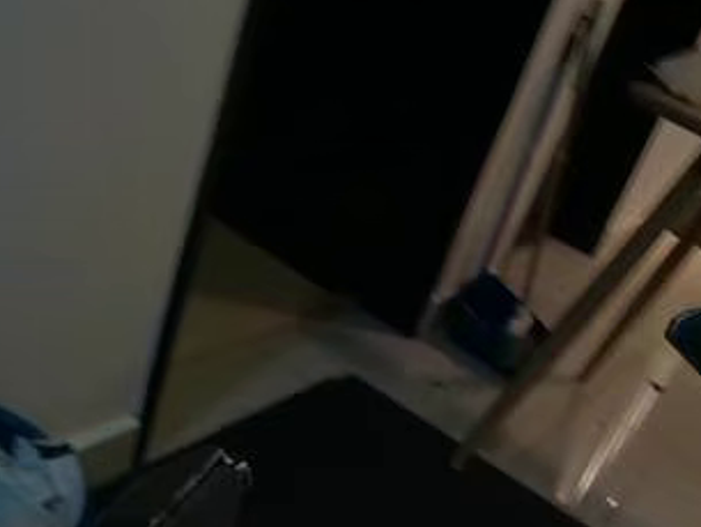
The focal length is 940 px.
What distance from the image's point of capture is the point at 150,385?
122.2 cm

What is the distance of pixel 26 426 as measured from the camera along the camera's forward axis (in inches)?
34.22

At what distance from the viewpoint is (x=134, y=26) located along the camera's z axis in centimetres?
92.8

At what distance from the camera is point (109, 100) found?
942 mm

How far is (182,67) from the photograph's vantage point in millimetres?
1009
